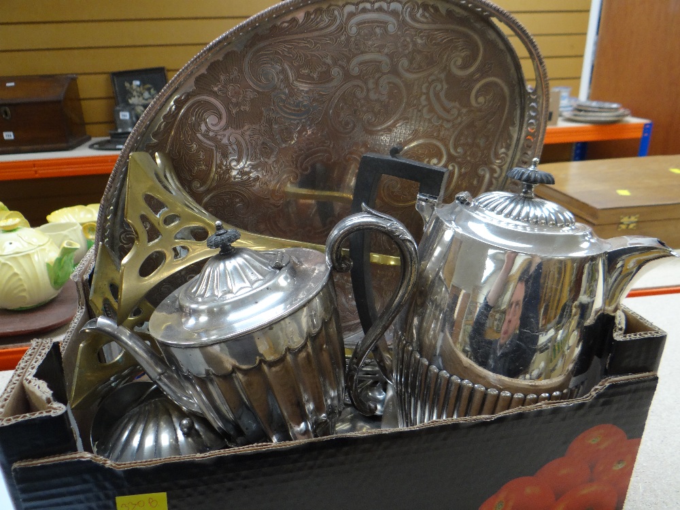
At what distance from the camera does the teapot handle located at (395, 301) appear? Approximately 52 cm.
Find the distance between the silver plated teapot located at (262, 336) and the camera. Approximately 47 cm.
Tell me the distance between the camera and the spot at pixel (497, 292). Approximately 48 cm.
